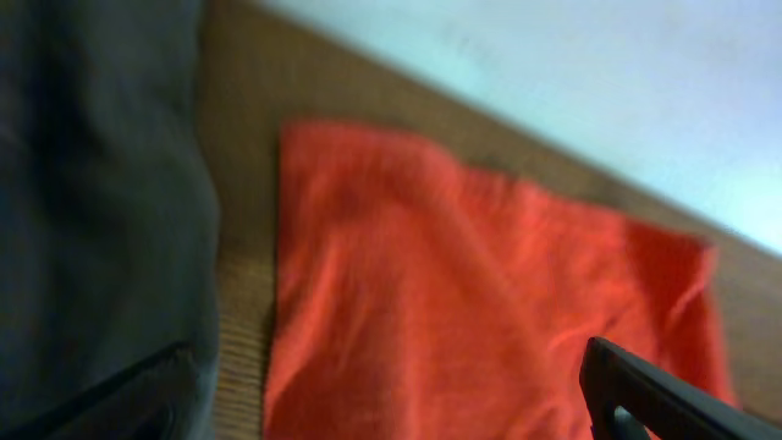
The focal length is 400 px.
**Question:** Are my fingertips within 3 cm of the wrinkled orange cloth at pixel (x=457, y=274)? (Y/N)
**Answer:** N

